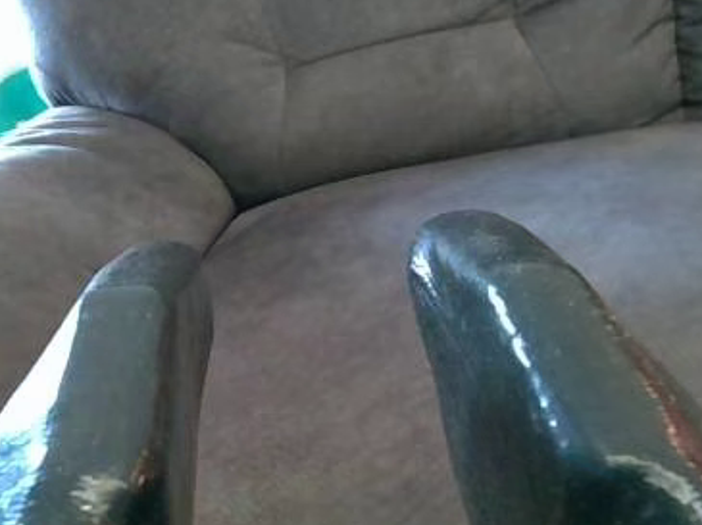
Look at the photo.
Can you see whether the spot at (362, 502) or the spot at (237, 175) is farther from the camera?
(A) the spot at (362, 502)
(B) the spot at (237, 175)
(B) the spot at (237, 175)
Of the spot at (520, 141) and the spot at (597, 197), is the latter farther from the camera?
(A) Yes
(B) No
(B) No
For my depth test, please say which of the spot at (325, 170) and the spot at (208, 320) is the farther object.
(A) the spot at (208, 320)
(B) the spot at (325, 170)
(B) the spot at (325, 170)
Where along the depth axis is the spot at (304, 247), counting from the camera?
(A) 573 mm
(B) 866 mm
(A) 573 mm
